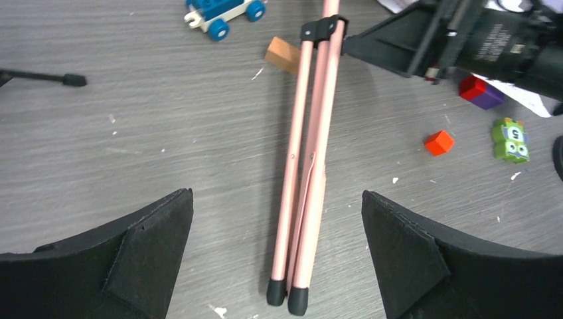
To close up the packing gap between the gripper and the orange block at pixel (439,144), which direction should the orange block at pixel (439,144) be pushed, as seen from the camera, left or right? left
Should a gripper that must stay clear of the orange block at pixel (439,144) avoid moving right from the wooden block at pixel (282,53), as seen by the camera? yes
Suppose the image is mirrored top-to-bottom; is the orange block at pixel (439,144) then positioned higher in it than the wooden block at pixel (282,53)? yes
